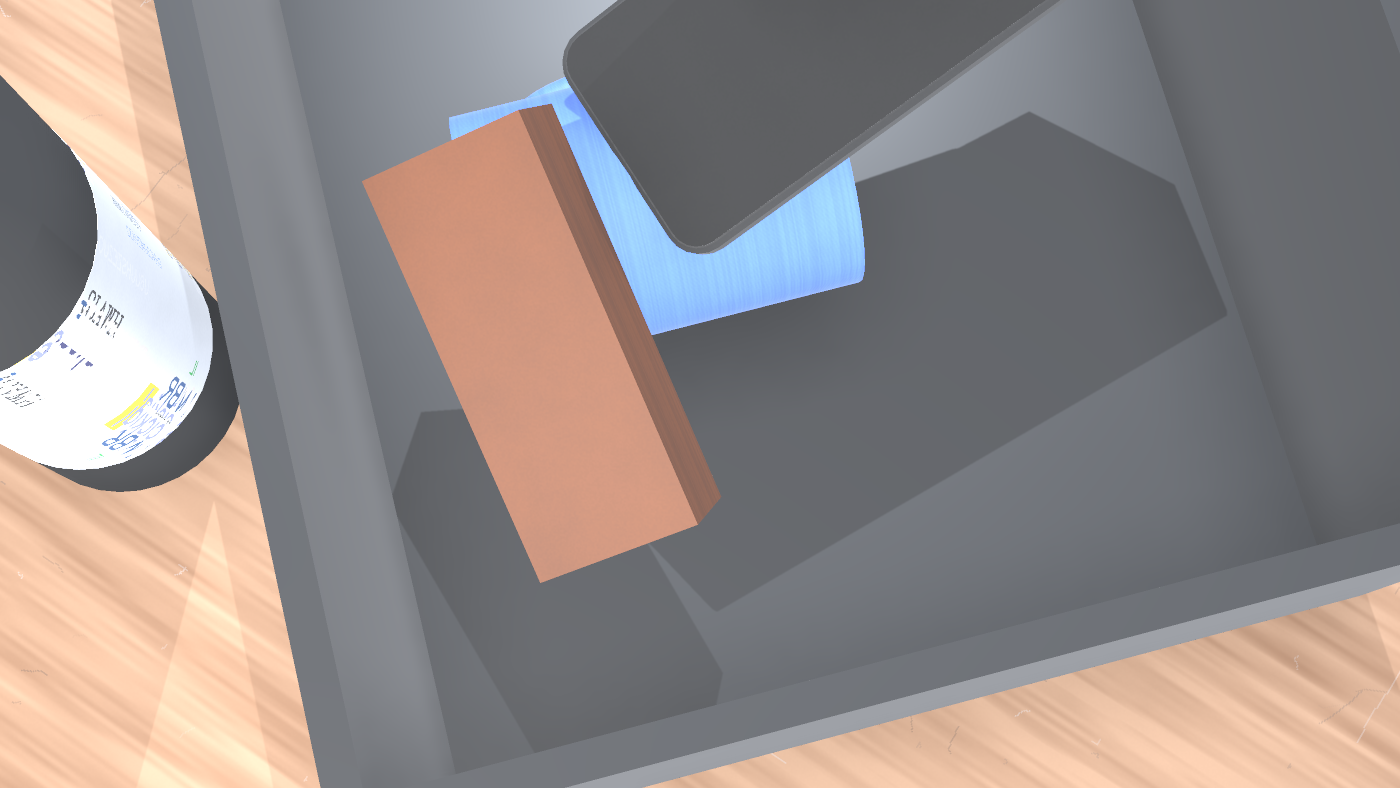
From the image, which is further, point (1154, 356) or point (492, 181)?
point (1154, 356)

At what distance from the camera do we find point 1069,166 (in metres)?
0.625

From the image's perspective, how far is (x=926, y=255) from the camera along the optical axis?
2.029 feet

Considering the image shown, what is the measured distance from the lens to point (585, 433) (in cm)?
50.7

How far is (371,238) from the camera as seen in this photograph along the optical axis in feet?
2.037

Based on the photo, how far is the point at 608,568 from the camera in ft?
1.955

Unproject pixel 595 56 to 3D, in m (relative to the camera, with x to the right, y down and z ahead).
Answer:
(-0.030, -0.097, 0.537)

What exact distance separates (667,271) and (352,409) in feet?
0.341

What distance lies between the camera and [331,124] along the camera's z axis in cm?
63.0

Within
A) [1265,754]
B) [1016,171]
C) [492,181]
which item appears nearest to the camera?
[492,181]

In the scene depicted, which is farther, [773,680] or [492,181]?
[773,680]

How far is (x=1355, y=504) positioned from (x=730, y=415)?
194 mm

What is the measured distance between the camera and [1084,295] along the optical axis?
61.5 cm

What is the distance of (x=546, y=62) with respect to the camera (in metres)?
0.634

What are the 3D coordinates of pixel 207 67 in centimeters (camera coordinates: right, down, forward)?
(-12.1, -8.0, 45.8)

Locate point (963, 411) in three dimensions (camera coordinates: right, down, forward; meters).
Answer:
(0.085, 0.006, 0.606)

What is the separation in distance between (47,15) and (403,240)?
216 millimetres

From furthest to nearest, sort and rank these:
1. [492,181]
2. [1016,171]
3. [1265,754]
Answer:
[1016,171] → [1265,754] → [492,181]

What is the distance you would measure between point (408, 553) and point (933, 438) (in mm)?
173

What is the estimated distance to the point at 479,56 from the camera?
635mm

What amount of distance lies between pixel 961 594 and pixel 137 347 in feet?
0.859

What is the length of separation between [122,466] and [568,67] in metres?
0.184

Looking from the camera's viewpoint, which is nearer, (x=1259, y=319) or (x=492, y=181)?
(x=492, y=181)
